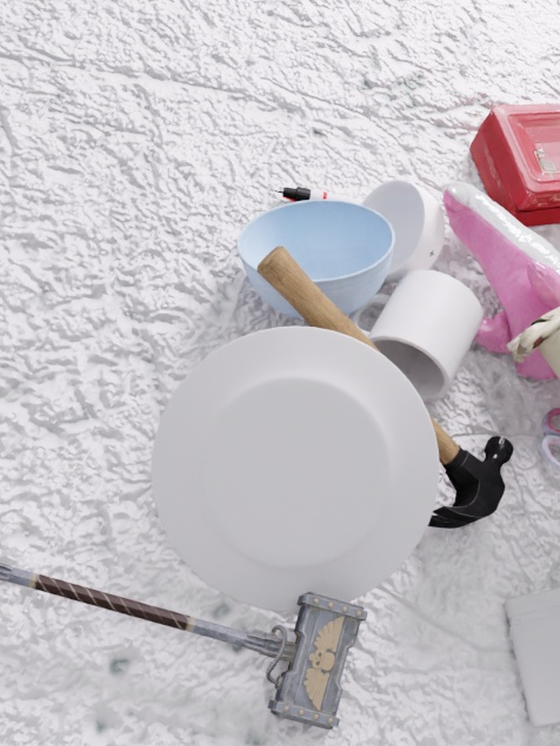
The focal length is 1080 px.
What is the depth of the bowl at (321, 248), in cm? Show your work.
Edges: (238, 252), (393, 252)
True span ≈ 15.0 cm
Apparent span = 393 − 238 = 155 px
Depth = focal length × true span / apparent span = 1080 × 15.0 / 155 = 104.5 cm
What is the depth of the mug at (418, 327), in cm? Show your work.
Edges: (455, 278), (403, 374)
True span ≈ 10.6 cm
Apparent span = √((455 − 403)² + (374 − 278)²) = 109 px
Depth = focal length × true span / apparent span = 1080 × 10.6 / 109 = 105.0 cm
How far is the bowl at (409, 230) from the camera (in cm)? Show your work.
Edges: (394, 179), (423, 269)
True span ≈ 9.5 cm
Apparent span = √((423 − 394)² + (269 − 179)²) = 95 px
Depth = focal length × true span / apparent span = 1080 × 9.5 / 95 = 108.0 cm
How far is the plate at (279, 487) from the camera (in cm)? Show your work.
Edges: (152, 469), (440, 469)
True span ≈ 24.2 cm
Apparent span = 440 − 152 = 288 px
Depth = focal length × true span / apparent span = 1080 × 24.2 / 288 = 90.8 cm
